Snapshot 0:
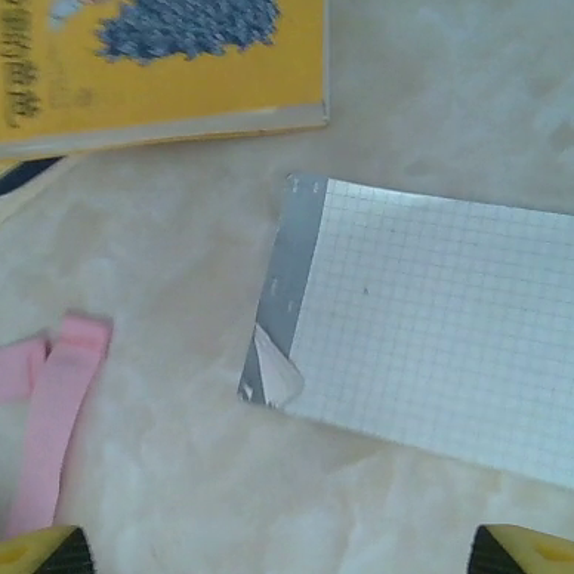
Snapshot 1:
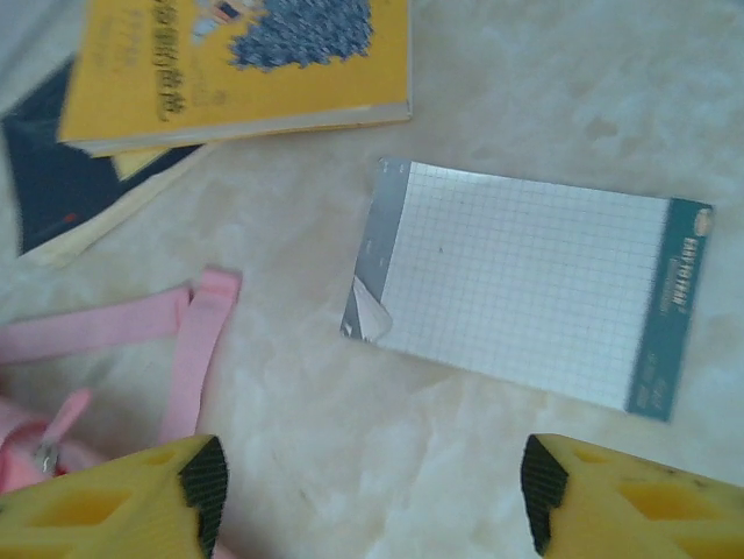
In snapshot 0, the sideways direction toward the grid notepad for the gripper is right.
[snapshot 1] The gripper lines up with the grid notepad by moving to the right.
